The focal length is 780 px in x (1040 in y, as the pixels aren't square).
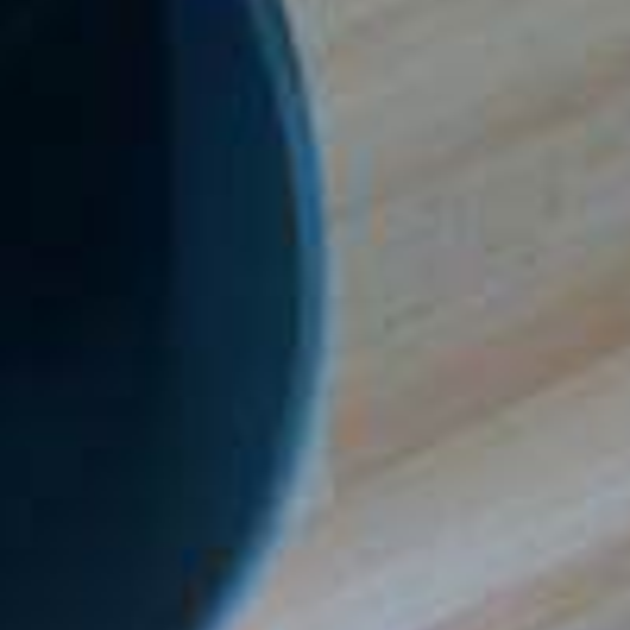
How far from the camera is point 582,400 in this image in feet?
0.801

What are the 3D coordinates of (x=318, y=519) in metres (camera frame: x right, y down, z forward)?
(0.001, 0.046, 0.233)

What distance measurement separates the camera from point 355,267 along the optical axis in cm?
19.4

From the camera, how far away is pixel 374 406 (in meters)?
0.218

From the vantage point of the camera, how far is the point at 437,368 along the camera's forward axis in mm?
218

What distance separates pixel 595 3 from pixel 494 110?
0.027m

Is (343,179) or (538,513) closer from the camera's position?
(343,179)

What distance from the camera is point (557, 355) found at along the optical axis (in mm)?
231

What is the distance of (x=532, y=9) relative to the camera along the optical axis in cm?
17.7

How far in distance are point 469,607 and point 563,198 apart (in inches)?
4.94

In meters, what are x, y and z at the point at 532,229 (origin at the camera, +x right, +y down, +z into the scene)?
(0.056, -0.016, 0.205)

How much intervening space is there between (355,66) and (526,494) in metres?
0.136

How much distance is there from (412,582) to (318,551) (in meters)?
0.041

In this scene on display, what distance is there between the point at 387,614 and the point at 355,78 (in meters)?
0.150

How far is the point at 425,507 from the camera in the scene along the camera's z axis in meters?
0.245

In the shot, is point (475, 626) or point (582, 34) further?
point (475, 626)

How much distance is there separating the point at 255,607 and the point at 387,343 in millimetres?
82

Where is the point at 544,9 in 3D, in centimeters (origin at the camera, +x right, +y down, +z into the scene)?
(5.1, -5.1, 17.8)

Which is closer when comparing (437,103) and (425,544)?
(437,103)

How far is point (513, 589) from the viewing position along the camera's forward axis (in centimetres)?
28.1

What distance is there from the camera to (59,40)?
0.144 meters
